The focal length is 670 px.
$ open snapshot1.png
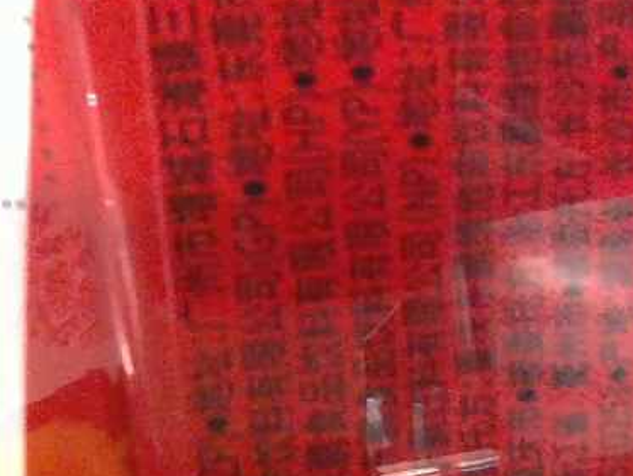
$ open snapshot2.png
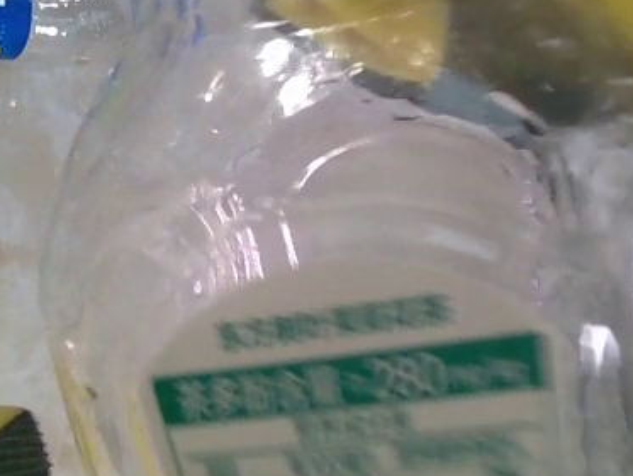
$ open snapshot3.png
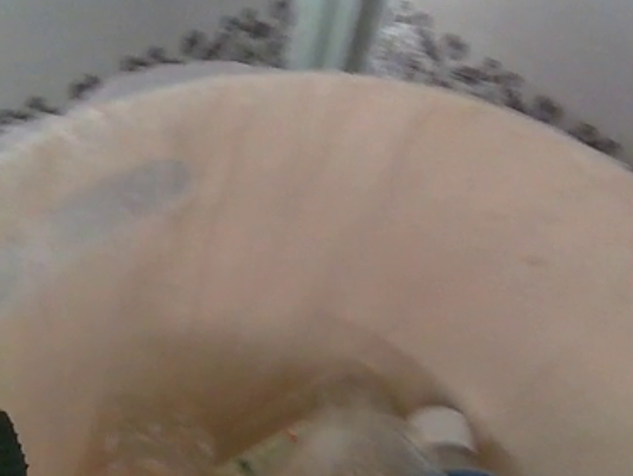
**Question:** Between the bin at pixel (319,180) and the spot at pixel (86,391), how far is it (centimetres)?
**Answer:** Roughly 11.5 cm in a straight line.

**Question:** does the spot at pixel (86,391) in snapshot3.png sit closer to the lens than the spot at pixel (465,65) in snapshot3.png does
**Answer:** Yes.

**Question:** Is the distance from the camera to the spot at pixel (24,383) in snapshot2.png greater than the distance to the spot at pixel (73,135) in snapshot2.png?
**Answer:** No.

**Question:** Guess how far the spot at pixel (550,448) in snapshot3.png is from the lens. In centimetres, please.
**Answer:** It's about 27.4 cm away.

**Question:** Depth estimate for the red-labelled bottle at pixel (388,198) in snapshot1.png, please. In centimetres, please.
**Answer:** It's 5.5 cm away.

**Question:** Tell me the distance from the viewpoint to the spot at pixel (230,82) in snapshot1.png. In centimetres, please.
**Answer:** It's roughly 5.2 cm from the lens.

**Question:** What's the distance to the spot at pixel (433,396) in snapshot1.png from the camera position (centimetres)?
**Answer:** The depth is 5.9 cm.

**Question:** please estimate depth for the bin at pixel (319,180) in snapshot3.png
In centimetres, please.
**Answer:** Its depth is about 24.0 cm.

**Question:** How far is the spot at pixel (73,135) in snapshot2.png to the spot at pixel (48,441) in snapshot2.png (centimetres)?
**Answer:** 15.0 cm

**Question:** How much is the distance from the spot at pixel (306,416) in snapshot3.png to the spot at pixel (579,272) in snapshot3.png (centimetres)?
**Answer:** Around 14.2 cm.

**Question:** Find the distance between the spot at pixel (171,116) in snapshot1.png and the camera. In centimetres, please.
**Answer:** Its depth is about 5.2 cm.

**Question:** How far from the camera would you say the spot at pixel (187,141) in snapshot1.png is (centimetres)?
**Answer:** Maybe 5.3 cm.

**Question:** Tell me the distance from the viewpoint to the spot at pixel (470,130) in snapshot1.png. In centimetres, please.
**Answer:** Close to 5.5 cm.

